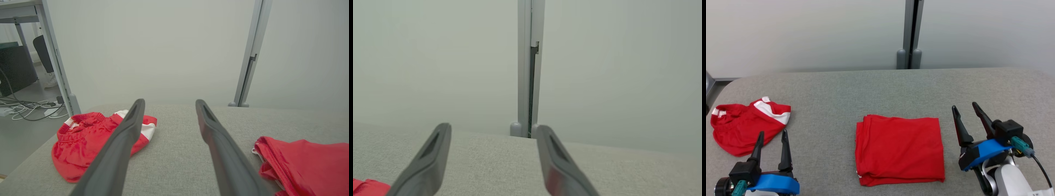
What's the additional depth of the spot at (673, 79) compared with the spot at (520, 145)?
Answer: The spot at (673, 79) is farther by 7.9in.
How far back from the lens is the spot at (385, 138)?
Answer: Estimated at 15.9in.
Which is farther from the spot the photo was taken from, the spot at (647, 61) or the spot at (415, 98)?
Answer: Looks like the spot at (415, 98).
